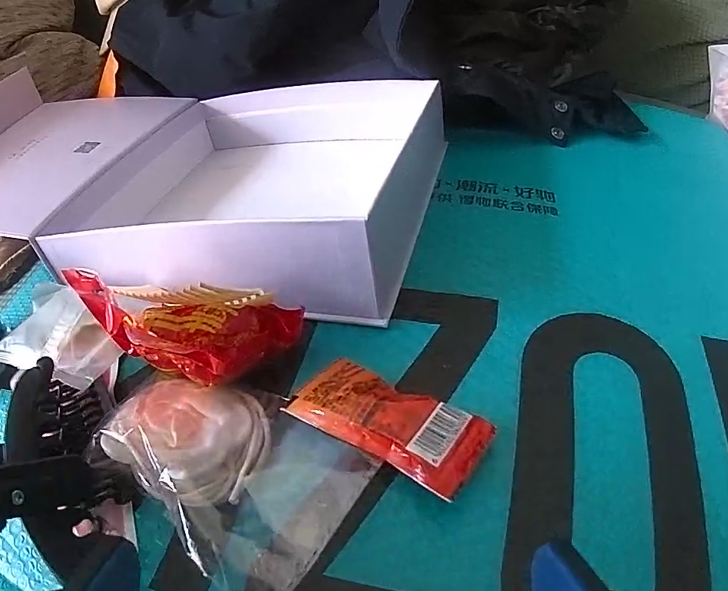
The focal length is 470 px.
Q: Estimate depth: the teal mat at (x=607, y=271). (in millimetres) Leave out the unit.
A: 246
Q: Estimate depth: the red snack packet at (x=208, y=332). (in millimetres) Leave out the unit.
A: 185
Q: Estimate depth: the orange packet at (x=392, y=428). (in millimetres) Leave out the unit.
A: 167
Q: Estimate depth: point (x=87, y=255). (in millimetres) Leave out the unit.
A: 247
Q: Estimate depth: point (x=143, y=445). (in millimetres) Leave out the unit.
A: 161
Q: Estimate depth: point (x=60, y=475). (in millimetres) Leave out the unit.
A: 140
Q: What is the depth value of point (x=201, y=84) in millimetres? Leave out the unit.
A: 389
